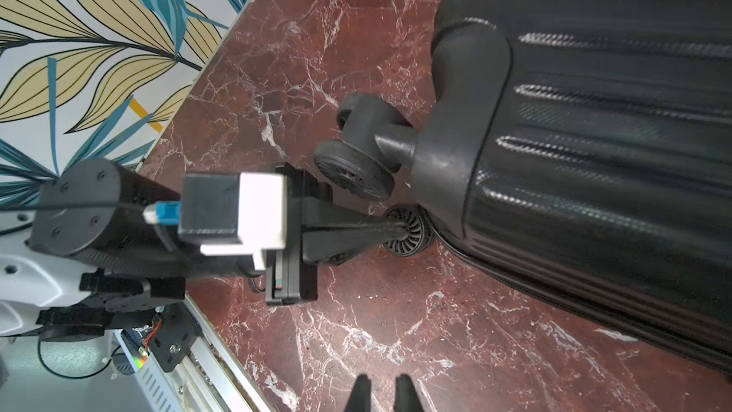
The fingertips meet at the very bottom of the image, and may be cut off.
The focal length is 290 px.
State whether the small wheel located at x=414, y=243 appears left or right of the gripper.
Right.
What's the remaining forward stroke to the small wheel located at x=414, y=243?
0.219m.
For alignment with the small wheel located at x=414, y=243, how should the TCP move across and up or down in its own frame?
Right by 0.036m; down by 0.076m.
